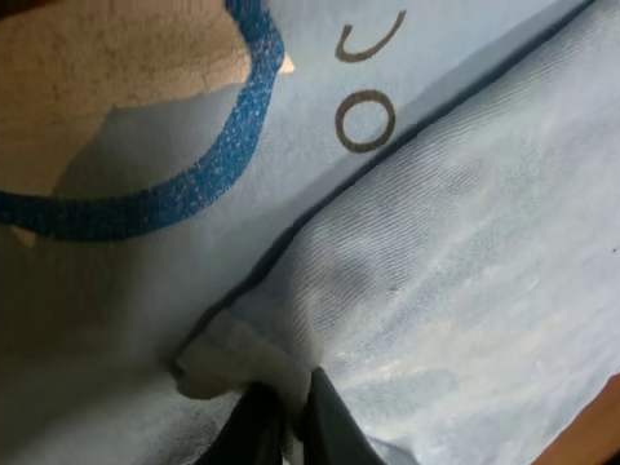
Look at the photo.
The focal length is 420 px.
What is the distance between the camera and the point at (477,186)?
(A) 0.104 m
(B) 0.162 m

(A)

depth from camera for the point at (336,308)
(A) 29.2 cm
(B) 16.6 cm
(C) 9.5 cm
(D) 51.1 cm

(C)

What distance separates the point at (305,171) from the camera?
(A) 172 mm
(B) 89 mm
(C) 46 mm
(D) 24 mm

(B)

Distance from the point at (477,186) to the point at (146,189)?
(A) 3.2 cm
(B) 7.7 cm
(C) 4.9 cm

(B)

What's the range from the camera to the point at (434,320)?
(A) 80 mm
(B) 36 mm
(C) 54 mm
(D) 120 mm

(D)

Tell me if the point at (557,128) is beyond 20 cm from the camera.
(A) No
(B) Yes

(A)

